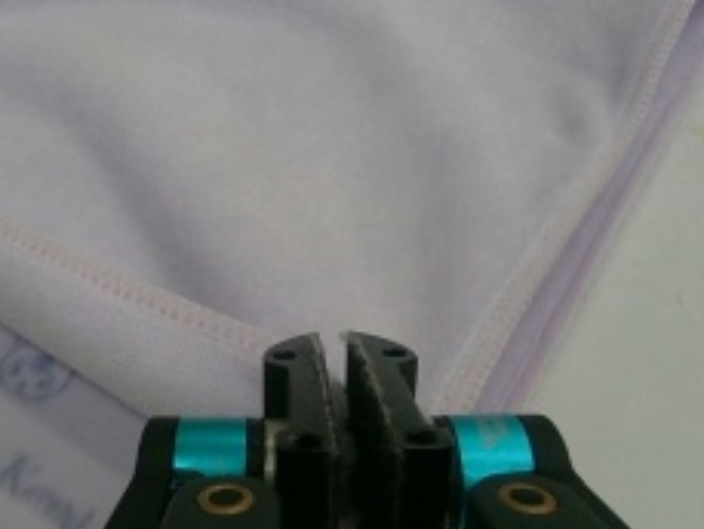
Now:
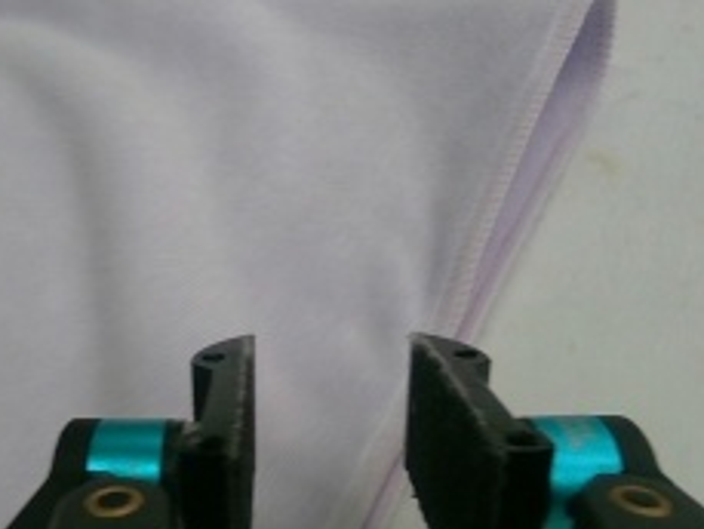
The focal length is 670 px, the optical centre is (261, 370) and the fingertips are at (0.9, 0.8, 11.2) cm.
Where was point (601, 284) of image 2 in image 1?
out of view
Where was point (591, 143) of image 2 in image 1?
[697, 117]
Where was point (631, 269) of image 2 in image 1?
out of view
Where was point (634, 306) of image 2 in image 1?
out of view
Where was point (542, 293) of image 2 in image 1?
[650, 250]
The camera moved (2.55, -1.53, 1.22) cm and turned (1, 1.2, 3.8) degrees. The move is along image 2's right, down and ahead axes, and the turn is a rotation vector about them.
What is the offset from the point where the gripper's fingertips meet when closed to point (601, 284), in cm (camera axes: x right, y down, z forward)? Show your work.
Match in image 1: out of view, so can't triangulate
Depth by eye ≈ 15.6 cm
Right of the camera = (x - centre x) * depth / focal length = (601 - 261) * 15.6 / 670 = 7.9 cm
Down from the camera = (y - centre y) * depth / focal length = (284 - 370) * 15.6 / 670 = -2.0 cm
From the fingertips = (right, down, depth) - fingertips = (7.9, -2.0, 15.6) - (0.9, 0.8, 11.2) = (7.0, -2.8, 4.4) cm
Would the fingertips close on that exact spot? no
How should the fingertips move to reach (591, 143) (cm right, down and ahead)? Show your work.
Match in image 1: (697, 117)
Lens distortion: small
Without the rotation = (697, 117) rotated by (-1, -1.2, -3.8) degrees = (658, 106)
Shift in x = 658 - 591 = 67 px
Pixels from centre = 658 - 261 = 397 px
Depth = (focal length * move right - pixels from centre * move ahead) / shift = (670 * 2.55 - 397 * 1.22) / 67 = (1708.5 - 484.34) / 67 = 1224.16 / 67 = 18.3 cm
Right of the camera = (x - centre x) * depth / focal length = (591 - 261) * 18.3 / 670 = 9.0 cm
Down from the camera = (y - centre y) * depth / focal length = (143 - 370) * 18.3 / 670 = -6.2 cm
From the fingertips = (right, down, depth) - fingertips = (9.0, -6.2, 18.3) - (0.9, 0.8, 11.2) = (8.1, -7.0, 7.1) cm
Would the fingertips close on that exact spot? no
